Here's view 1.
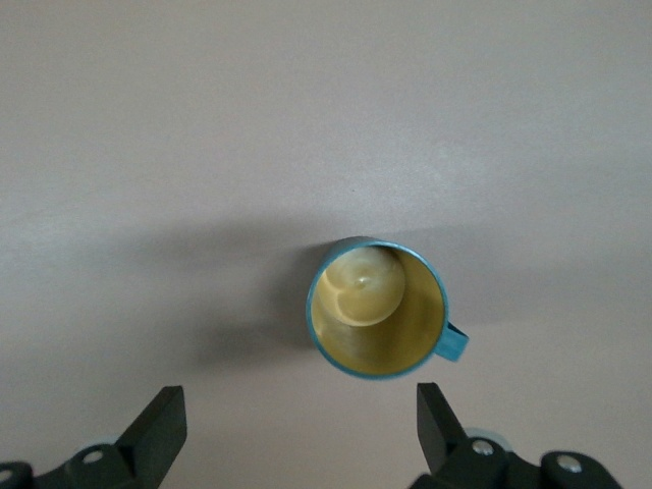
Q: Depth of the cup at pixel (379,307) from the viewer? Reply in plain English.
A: 0.322 meters, roughly.
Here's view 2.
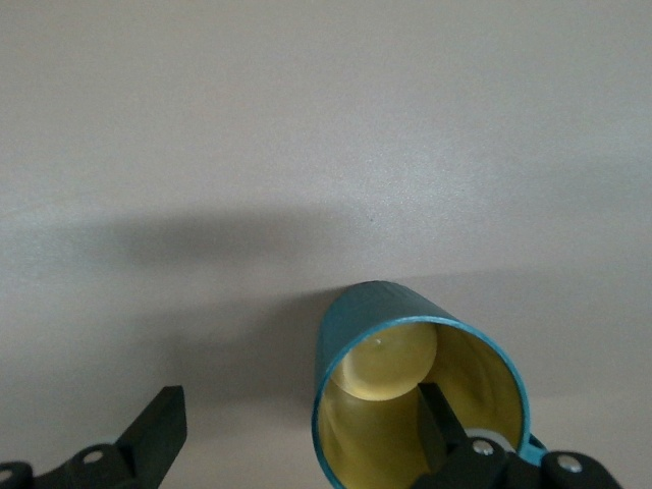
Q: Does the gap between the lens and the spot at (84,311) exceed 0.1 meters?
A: yes
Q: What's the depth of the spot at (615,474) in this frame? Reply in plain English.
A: Its depth is about 0.253 meters.
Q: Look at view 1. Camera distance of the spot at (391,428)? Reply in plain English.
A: Somewhere near 0.336 meters.
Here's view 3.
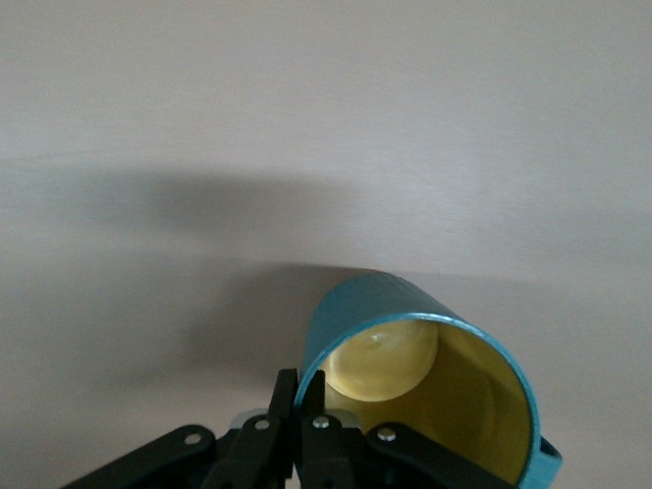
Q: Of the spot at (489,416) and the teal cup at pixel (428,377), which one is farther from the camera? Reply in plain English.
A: The teal cup at pixel (428,377) is further.
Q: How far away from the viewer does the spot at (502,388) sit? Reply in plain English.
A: 0.148 meters or so.
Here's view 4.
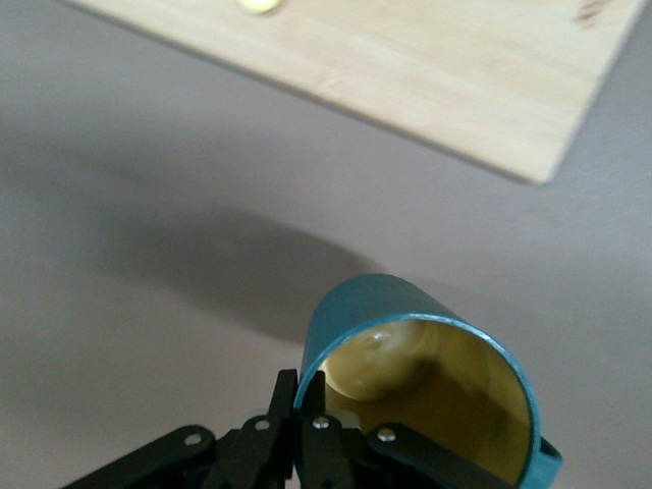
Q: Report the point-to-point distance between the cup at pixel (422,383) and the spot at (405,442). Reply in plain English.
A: It's about 0.110 meters.
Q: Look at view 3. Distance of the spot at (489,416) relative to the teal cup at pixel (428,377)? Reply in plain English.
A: It's about 0.055 meters.
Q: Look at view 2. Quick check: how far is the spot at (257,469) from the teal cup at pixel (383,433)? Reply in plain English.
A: Around 0.090 meters, point to point.
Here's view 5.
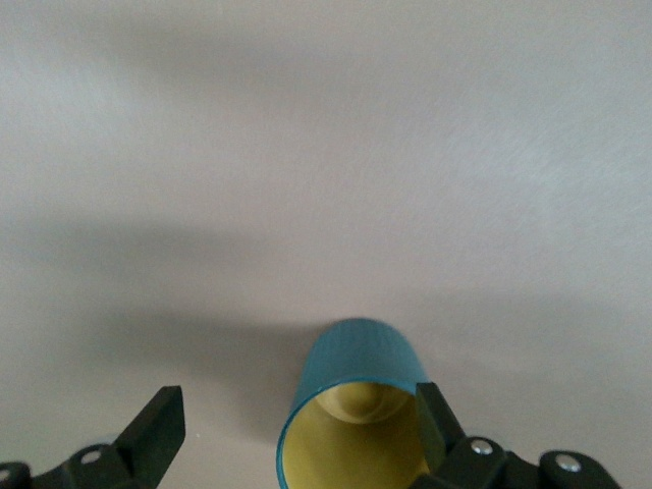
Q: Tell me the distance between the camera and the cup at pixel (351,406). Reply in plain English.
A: I'd estimate 0.254 meters.
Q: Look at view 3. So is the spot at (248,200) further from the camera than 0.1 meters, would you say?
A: yes
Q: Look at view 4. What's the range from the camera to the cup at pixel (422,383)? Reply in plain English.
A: I'd say 0.209 meters.
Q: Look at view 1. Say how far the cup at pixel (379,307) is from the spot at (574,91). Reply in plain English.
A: It comes to 0.234 meters.
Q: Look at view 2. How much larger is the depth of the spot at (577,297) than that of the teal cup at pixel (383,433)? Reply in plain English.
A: The gap is 0.036 meters.
